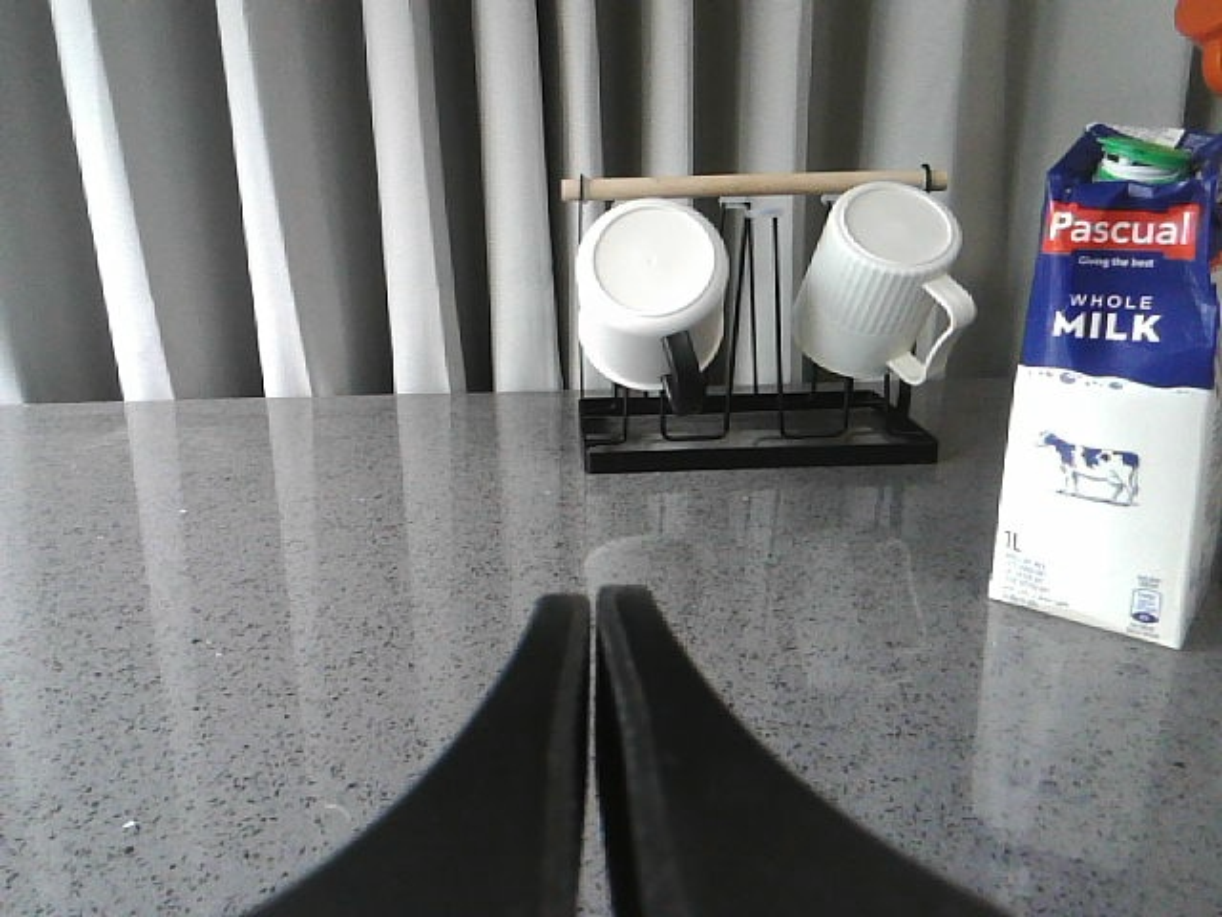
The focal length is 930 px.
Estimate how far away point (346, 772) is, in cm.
31.6
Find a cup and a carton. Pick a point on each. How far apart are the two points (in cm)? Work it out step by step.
Cup: at (875, 281), depth ~ 54.0 cm
Carton: at (1110, 507), depth ~ 38.8 cm
Difference in the image plane ~ 12.6 cm
Depth difference = 54.0 - 38.8 = 15.2 cm
Straight-line distance = sqrt(difference in the image plane**2 + depth difference**2) = sqrt(12.6**2 + 15.2**2) = 19.7 cm
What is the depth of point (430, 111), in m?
0.73
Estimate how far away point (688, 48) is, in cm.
71.1
